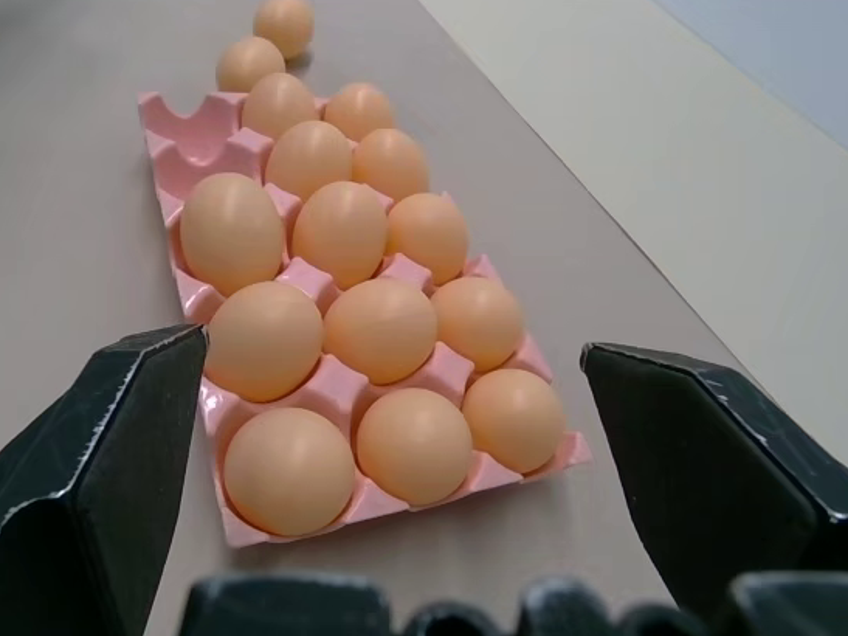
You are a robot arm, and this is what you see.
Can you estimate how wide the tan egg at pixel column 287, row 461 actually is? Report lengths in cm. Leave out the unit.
4.0
